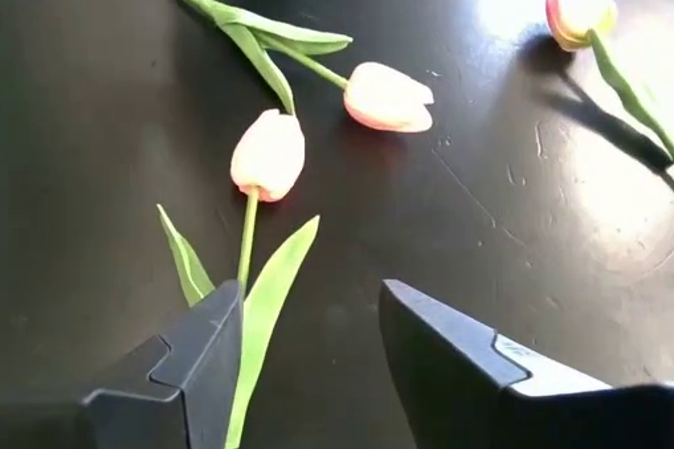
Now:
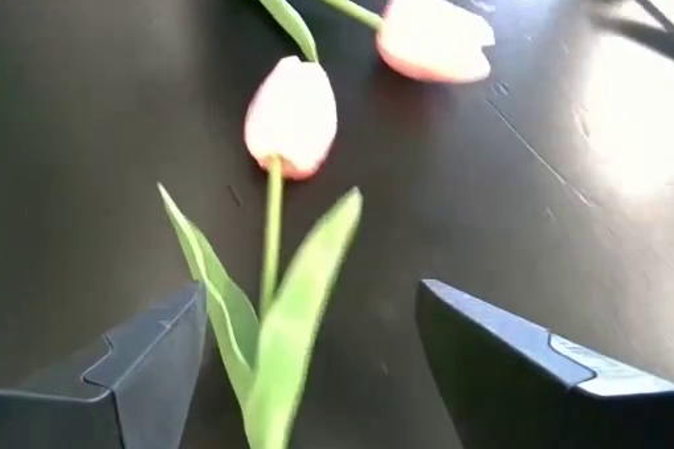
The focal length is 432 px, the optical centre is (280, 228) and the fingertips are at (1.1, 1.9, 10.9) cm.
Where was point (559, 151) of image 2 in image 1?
[492, 195]
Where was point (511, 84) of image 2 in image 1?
[453, 137]
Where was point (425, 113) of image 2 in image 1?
[381, 156]
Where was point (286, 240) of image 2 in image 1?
[257, 253]
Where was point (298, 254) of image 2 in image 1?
[267, 266]
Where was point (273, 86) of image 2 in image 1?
[256, 132]
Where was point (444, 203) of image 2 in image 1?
[392, 229]
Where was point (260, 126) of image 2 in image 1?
[241, 160]
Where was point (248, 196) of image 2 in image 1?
[229, 216]
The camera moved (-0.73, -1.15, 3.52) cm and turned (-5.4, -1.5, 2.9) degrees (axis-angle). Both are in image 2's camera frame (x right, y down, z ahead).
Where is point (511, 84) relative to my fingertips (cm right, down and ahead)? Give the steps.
Same point in image 1: (453, 137)
Lens distortion: small
With the camera's turn undone = (453, 137) rotated by (5.4, 1.5, -2.9) degrees = (465, 83)
Disparity in x = 465 − 511 = -46 px
Pixels from centre = 465 − 280 = 185 px
Depth = (focal length × move right − pixels from centre × move ahead) ÷ disparity = (432 × (-0.73) − 185 × 3.52) ÷ (-46) = (-315.36 − 651.2) ÷ (-46) = -966.56 ÷ (-46) = 21.0 cm
Right of the camera ≈ 11.4 cm
Down from the camera ≈ -7.1 cm
Offset = (right, down, depth) − fingertips = (11.4, -7.1, 21.0) − (1.1, 1.9, 10.9) = (10.3, -9.0, 10.1) cm
Between the fingers? no
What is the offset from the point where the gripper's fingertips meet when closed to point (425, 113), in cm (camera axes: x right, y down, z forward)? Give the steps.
Same point in image 1: (381, 156)
Lens distortion: small
With the camera's turn undone = (381, 156) rotated by (5.4, 1.5, -2.9) degrees = (390, 107)
Disparity in x = 390 − 425 = -35 px
Pixels from centre = 390 − 280 = 110 px
Depth = (focal length × move right − pixels from centre × move ahead) ÷ disparity = (432 × (-0.73) − 110 × 3.52) ÷ (-35) = (-315.36 − 387.2) ÷ (-35) = -702.56 ÷ (-35) = 20.1 cm
Right of the camera = (x − centre x) × depth ÷ focal length = (425 − 280) × 20.1 ÷ 432 = 6.7 cm
Down from the camera = (y − centre y) × depth ÷ focal length = (113 − 228) × 20.1 ÷ 432 = -5.4 cm
Offset = (right, down, depth) − fingertips = (6.7, -5.4, 20.1) − (1.1, 1.9, 10.9) = (5.6, -7.3, 9.2) cm
Between the fingers? no
